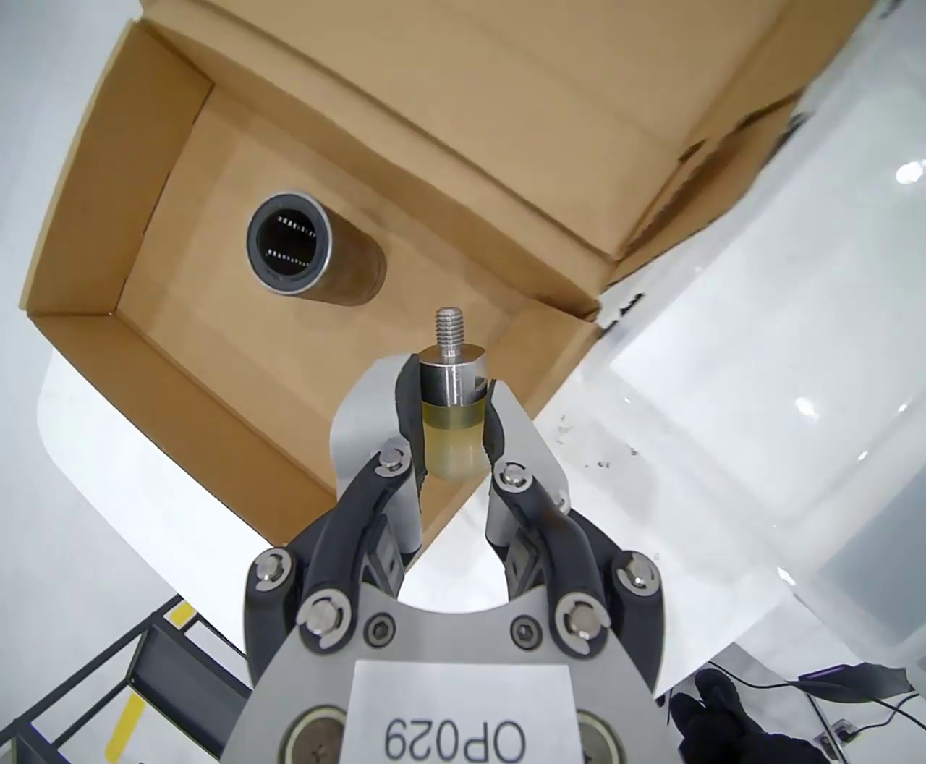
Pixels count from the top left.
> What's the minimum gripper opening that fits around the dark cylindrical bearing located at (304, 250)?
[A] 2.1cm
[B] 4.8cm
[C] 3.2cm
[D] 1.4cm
B
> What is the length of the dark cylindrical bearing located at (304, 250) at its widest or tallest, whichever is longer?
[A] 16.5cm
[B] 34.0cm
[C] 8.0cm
C
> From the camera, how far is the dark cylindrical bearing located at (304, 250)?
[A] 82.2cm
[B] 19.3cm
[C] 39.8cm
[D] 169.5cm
B
